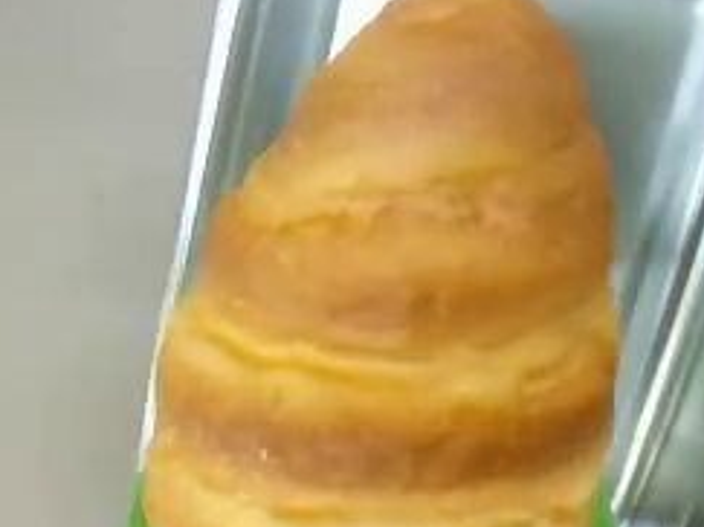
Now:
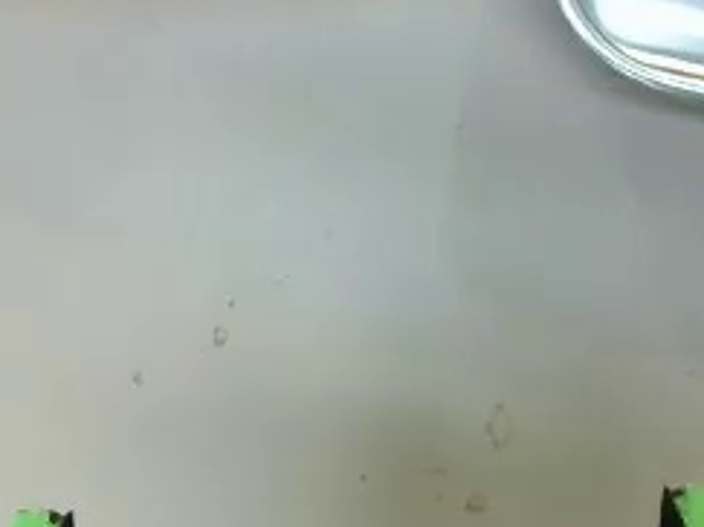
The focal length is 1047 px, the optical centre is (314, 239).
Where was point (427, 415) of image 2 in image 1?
out of view
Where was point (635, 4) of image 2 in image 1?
hidden
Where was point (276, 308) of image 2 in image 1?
out of view
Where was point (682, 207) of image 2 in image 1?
out of view
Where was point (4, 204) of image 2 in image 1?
out of view
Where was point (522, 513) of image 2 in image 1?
out of view
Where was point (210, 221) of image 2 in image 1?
out of view
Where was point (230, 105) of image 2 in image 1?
out of view
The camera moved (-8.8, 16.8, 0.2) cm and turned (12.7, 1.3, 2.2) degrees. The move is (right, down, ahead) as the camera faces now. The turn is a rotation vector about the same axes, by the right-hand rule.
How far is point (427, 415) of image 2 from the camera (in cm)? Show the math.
Match in image 1: out of view, so can't triangulate
Estimated depth ≈ 26.6 cm
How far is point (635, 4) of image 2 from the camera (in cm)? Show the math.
Match in image 1: hidden, so can't triangulate
Estimated depth ≈ 25.3 cm
